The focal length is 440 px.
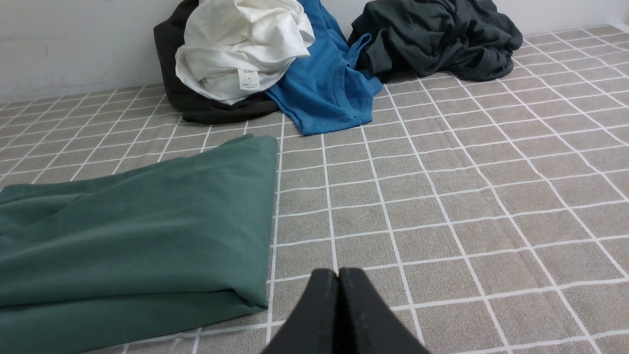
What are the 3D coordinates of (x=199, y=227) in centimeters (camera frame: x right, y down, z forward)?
(-8.8, 3.0, 31.5)

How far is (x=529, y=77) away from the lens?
0.59 m

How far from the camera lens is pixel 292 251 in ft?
1.19

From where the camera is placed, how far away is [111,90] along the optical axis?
2.470 ft

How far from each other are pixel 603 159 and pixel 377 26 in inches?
12.93

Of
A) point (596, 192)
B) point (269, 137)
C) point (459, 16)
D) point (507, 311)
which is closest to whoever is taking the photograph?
point (507, 311)

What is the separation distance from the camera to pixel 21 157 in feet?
1.88

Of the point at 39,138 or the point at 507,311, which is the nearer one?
the point at 507,311

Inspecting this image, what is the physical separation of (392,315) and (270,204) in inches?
11.88

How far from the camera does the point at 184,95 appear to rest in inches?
24.14

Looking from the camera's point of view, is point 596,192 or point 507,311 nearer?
point 507,311

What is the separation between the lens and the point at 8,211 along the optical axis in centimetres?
40.2

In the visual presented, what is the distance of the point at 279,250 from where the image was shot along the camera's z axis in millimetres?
367

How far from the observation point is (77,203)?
0.40 meters

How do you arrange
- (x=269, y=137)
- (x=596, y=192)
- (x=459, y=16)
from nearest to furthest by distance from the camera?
(x=596, y=192) → (x=269, y=137) → (x=459, y=16)

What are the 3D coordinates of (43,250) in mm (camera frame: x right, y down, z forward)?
(-202, 48, 323)

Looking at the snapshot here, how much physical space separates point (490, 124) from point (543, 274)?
233 mm

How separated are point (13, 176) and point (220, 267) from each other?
15.52 inches

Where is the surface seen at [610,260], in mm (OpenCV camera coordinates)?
(202, 54, 317)

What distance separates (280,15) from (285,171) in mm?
229

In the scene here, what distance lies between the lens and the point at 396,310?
0.30 m

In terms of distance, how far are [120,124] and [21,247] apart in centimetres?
29.1
